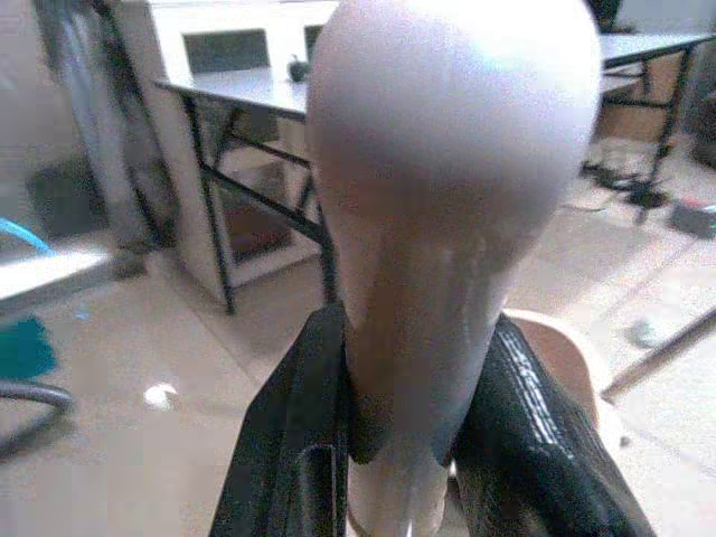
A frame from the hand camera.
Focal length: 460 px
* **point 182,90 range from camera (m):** 0.905
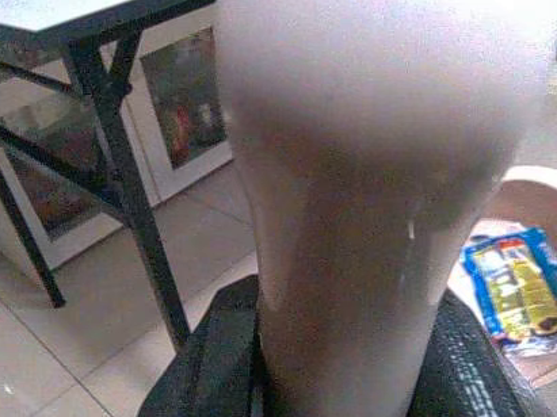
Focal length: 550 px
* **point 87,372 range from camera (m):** 0.966
